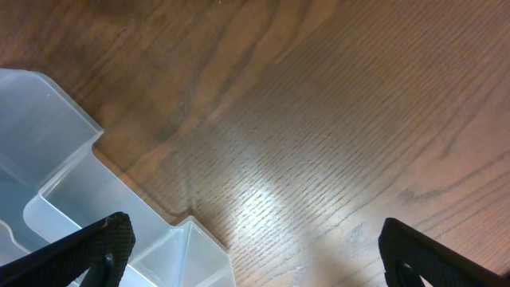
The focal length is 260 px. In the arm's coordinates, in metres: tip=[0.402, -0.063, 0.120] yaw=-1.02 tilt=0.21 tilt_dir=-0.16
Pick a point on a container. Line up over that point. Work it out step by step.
Container: at (62, 191)
Spot straight below the gripper: (232, 143)
Error right in the image ≈ -0.142 m
Error up in the image ≈ -0.037 m
Image right, in the arm's axes = (cos(yaw), sin(yaw)) = (cos(-1.02), sin(-1.02)) = (0.523, -0.852)
Image up, in the arm's axes = (-sin(yaw), cos(yaw)) = (0.852, 0.523)
Move = error right × image right + error up × image up = -0.142 × (0.523, -0.852) + (-0.037) × (0.852, 0.523) = (-0.106, 0.102) m
Goal = tip + move = (0.402, -0.063) + (-0.106, 0.102) = (0.296, 0.039) m
Length of the move = √((-0.106)² + 0.102²) = 0.147 m
Lined up to begin with (within 0.02 m)? 0.147 ≥ 0.02, so no
